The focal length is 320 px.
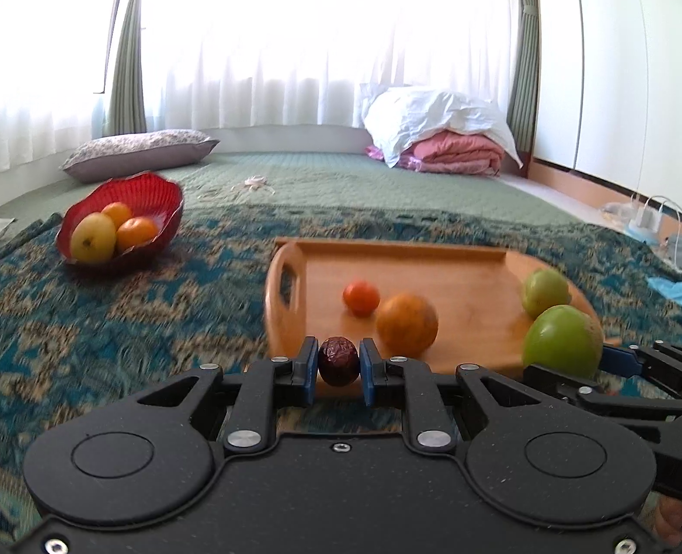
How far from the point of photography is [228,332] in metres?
0.280

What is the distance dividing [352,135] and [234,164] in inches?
28.10

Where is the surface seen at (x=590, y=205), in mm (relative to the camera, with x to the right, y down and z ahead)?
(1139, -312, 1125)

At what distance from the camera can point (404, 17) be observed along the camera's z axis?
1.298 m

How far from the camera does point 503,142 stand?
4.354 ft

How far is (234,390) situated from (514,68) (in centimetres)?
211.8

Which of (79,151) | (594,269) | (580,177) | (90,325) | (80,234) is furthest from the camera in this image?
(580,177)

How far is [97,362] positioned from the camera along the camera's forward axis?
0.732 feet

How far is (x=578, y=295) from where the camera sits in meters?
0.322

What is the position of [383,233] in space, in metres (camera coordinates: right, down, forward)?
(0.073, -0.074, 0.548)

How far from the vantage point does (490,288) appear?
0.389 m

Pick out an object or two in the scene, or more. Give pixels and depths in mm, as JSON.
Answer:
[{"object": "patterned blanket", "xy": [125, 322], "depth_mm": 278}, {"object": "pillow", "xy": [139, 151], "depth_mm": 1018}, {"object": "small tangerine", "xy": [361, 297], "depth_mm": 309}, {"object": "wooden tray", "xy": [429, 257], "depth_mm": 456}, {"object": "red bowl", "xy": [142, 196], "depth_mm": 464}, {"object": "small dark red wrinkled fruit", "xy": [338, 361], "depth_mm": 131}]

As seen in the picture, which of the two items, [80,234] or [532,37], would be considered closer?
[80,234]

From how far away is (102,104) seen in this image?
1140mm

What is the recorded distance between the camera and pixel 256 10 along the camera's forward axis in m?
1.196

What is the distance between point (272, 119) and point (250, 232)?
4.140 ft

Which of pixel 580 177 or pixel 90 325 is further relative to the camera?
pixel 580 177

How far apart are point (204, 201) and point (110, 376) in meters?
0.559
